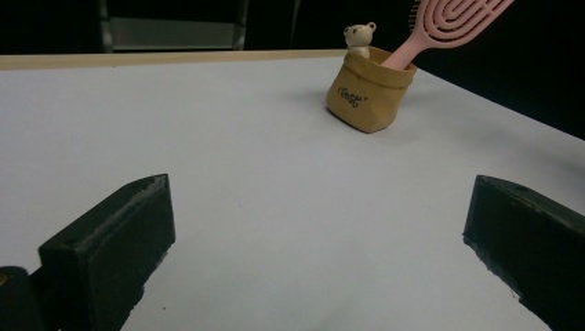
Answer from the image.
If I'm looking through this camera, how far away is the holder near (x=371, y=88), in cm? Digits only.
31.6
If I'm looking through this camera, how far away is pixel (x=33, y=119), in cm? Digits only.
23.2
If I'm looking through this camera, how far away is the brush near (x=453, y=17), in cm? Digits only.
30.0
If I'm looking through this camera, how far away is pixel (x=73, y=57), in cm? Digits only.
38.2
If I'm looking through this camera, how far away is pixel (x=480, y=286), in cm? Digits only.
20.2
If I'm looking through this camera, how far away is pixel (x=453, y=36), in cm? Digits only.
30.5
